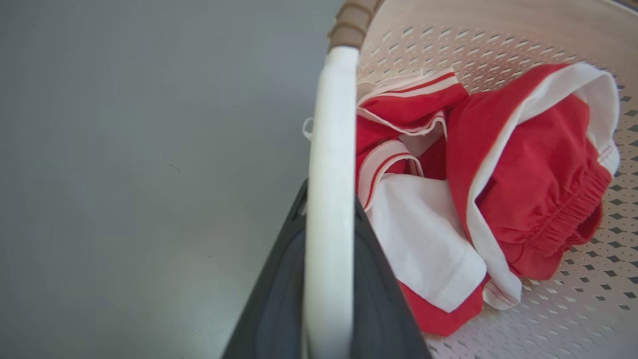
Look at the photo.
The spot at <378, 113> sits 6.1 inches from the camera.
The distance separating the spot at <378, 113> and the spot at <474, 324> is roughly 6.9 inches.
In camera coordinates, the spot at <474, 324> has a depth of 7.0 inches.
